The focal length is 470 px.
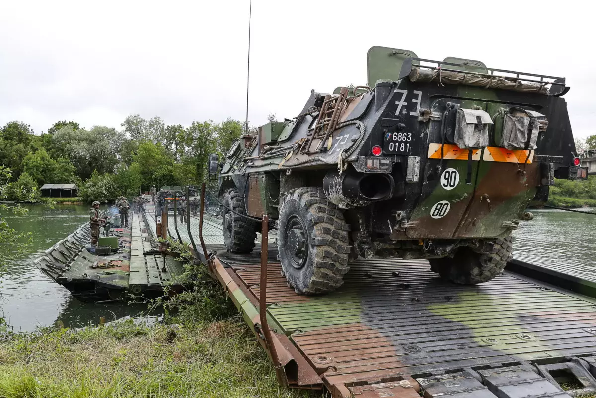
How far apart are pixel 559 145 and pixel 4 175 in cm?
867

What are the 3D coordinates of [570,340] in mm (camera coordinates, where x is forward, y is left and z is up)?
(4059, -2345, -1212)

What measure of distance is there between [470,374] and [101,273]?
11013 mm

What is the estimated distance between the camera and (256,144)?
8.00 m

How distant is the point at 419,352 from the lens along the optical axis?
3.69 m

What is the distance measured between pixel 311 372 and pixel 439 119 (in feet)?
8.29

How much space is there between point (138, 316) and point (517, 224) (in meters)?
8.07

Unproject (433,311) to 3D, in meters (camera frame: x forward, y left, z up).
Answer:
(4.75, -1.37, -1.13)

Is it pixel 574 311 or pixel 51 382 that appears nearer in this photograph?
pixel 51 382

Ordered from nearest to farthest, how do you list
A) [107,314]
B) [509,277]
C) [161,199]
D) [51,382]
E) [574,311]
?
[51,382]
[574,311]
[509,277]
[107,314]
[161,199]

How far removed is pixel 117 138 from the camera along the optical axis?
6481cm

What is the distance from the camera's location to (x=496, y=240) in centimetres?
534

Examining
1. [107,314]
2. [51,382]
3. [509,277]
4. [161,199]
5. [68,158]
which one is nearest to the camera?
[51,382]

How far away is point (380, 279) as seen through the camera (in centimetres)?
608

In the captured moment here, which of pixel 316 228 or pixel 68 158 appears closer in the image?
pixel 316 228

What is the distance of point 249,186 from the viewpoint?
7.74 meters

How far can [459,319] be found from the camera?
178 inches

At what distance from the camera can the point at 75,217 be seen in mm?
32500

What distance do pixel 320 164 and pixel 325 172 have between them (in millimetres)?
586

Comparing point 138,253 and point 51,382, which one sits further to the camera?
point 138,253

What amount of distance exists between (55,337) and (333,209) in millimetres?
4075

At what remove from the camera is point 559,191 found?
23000 mm

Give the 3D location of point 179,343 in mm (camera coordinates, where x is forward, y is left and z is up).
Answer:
(5340, 1342, -1629)
